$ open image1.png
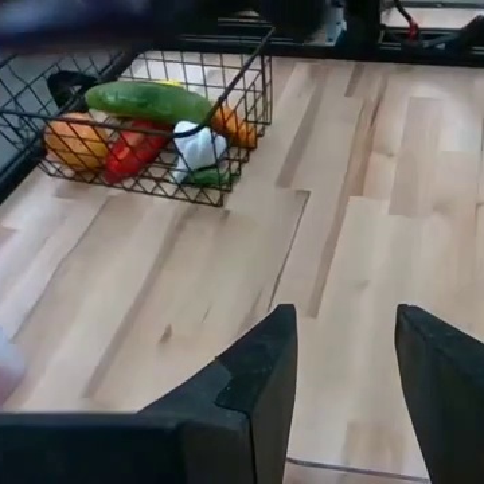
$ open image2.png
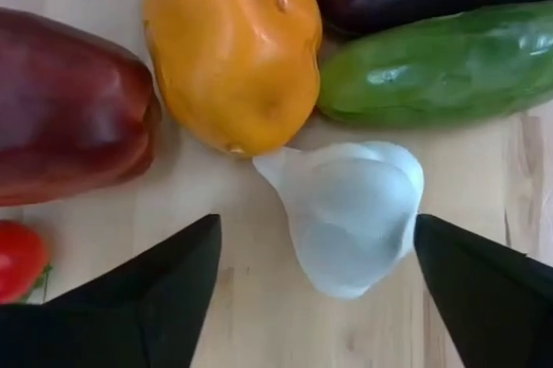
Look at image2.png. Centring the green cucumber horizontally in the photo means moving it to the left.
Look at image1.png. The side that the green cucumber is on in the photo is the left.
